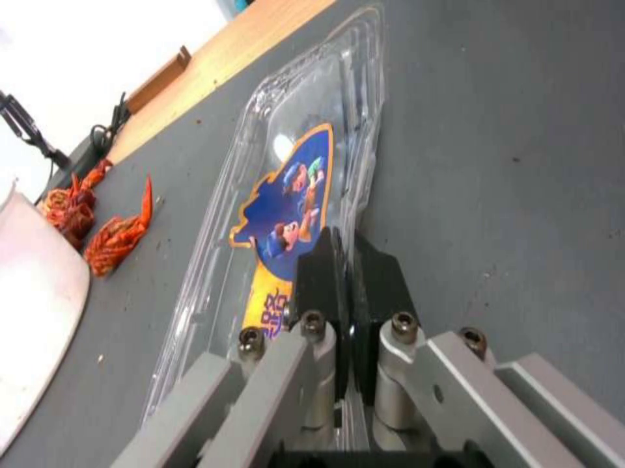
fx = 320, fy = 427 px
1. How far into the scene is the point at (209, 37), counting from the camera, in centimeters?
64.8 cm.
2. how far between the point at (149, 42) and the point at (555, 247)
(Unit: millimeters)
659 mm.
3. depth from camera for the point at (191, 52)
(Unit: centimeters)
61.2 cm.
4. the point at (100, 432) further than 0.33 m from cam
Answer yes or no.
No.
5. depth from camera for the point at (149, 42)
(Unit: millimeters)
574 mm.
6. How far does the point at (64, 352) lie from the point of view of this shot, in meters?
0.270 m.
